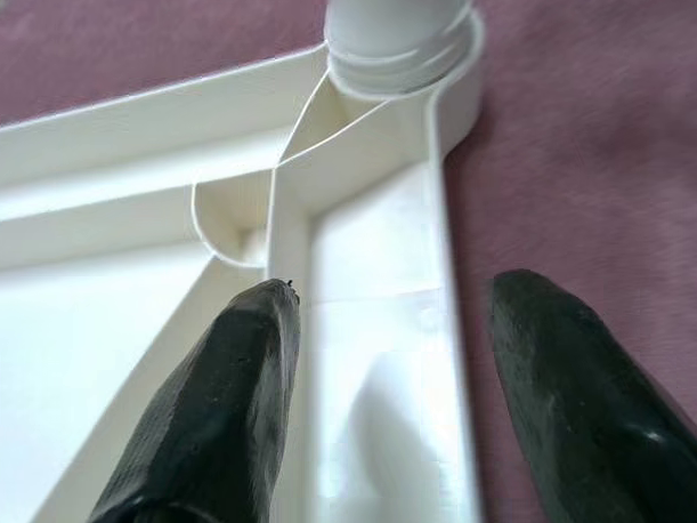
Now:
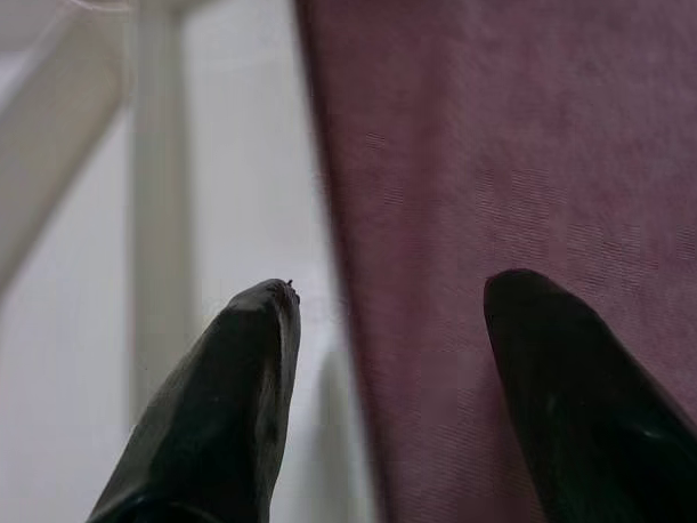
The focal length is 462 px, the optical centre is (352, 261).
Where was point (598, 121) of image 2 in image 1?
out of view
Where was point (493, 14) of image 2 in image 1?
[695, 274]
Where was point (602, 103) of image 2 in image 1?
out of view
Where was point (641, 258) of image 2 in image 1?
out of view
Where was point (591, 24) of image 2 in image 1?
out of view
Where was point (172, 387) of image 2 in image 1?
on the gripper
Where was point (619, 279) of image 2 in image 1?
out of view
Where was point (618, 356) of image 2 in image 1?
on the gripper
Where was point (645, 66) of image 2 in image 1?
out of view
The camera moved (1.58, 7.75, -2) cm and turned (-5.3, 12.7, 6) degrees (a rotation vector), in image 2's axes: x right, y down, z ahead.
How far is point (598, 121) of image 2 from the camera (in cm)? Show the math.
In image 1: out of view, so can't triangulate
Depth by eye ≈ 15.8 cm
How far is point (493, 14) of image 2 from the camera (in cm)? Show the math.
In image 1: (695, 274)
Lens distortion: small
Corrected for the turn = (695, 274) rotated by (5.3, -12.7, -6) degrees = (555, 205)
Shift in y = 205 − 14 = 191 px
Pixels from centre = 205 − 261 = -56 px
Depth = (focal length × move down − pixels from centre × move ahead) ÷ shift = (462 × 7.75 − (-56) × (-2)) ÷ 191 = (3580.5 − 112) ÷ 191 = 3468.5 ÷ 191 = 18.2 cm
